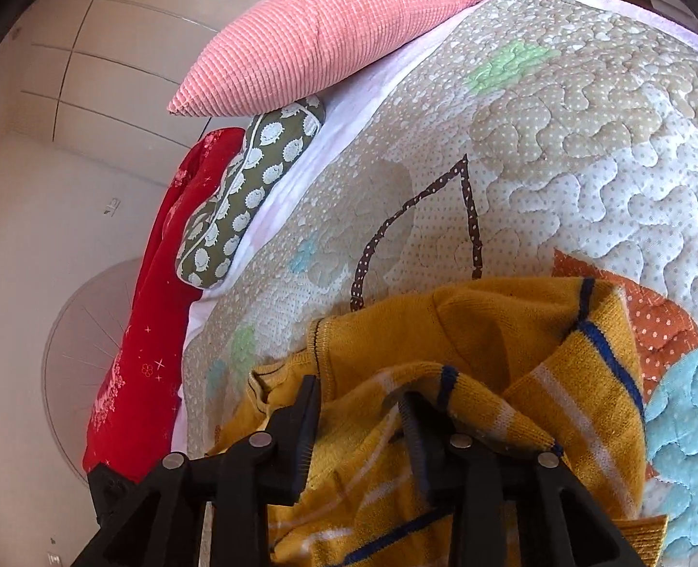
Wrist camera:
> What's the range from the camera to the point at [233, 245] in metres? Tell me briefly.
The camera is 0.506 meters from the point at [233, 245].
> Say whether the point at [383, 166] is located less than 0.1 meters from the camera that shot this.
no
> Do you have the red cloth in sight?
yes
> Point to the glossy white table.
I can't answer that: there isn't a glossy white table in the photo.
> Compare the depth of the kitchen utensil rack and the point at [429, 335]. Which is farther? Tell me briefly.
The camera can't see the kitchen utensil rack from here.
